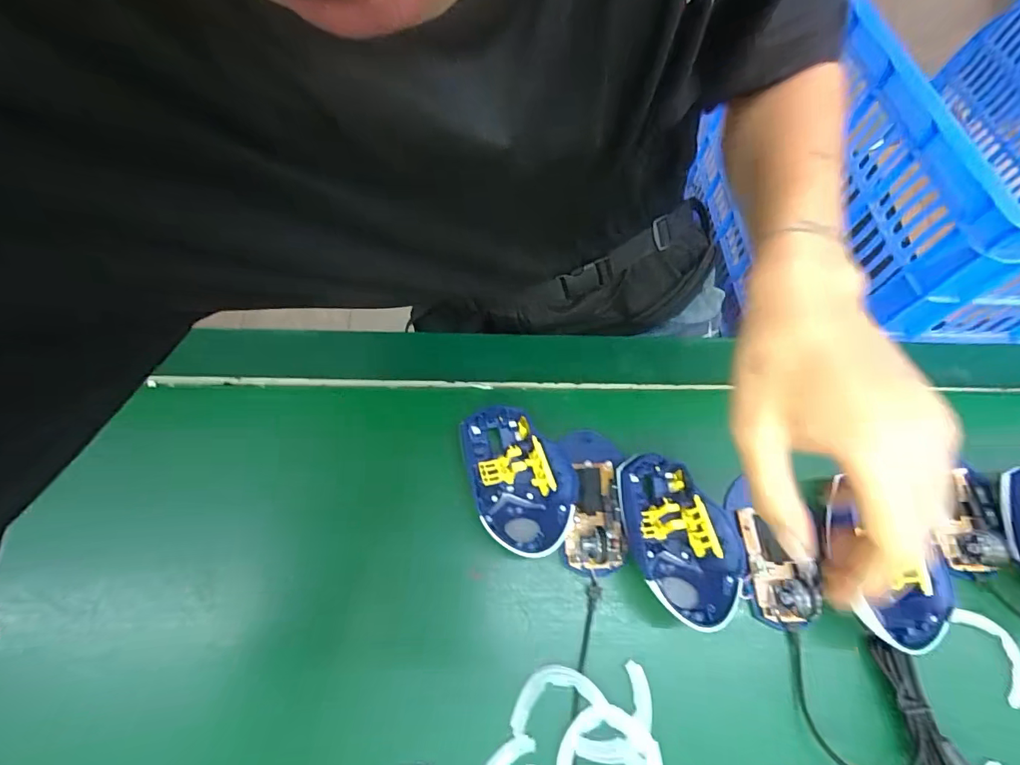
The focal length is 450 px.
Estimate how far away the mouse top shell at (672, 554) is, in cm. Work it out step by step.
Endpoints: (636, 455), (727, 625)
True span ≈ 14.4 cm
Apparent span = √((727 − 636)² + (625 − 455)²) = 193 px
Depth = focal length × true span ÷ apparent span = 450 × 14.4 ÷ 193 = 33.6 cm
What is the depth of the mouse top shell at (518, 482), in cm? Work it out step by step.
Endpoints: (500, 405), (541, 557)
True span ≈ 12.1 cm
Apparent span = √((541 − 500)² + (557 − 405)²) = 157 px
Depth = focal length × true span ÷ apparent span = 450 × 12.1 ÷ 157 = 34.7 cm
